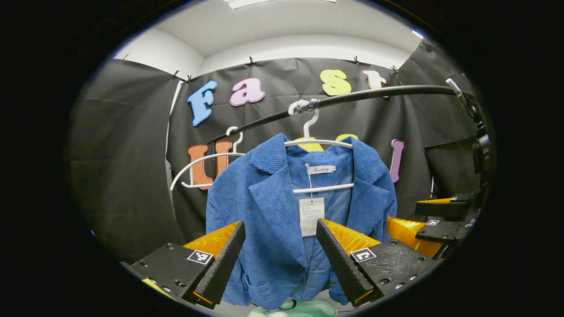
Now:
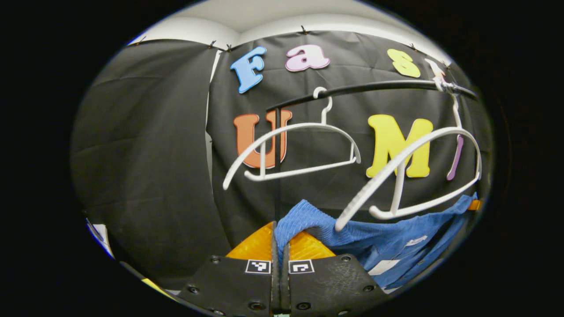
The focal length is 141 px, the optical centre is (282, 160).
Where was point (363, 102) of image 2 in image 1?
[287, 127]
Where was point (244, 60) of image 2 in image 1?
[199, 94]
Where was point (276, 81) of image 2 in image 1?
[221, 115]
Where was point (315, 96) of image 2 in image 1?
[227, 134]
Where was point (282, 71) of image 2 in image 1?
[226, 106]
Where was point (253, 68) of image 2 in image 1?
[204, 103]
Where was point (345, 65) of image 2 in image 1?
[277, 96]
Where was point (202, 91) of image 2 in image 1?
[164, 121]
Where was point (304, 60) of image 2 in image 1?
[244, 94]
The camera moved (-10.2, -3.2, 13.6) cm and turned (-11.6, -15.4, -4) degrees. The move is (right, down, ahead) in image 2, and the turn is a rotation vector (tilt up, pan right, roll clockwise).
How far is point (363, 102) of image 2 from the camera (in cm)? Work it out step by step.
Same point in image 1: (287, 127)
Lens distortion: too large to triangulate
Depth by eye ≈ 45.4 cm
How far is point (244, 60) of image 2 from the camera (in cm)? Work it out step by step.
Same point in image 1: (199, 94)
Lens distortion: too large to triangulate
Depth by eye ≈ 57.0 cm
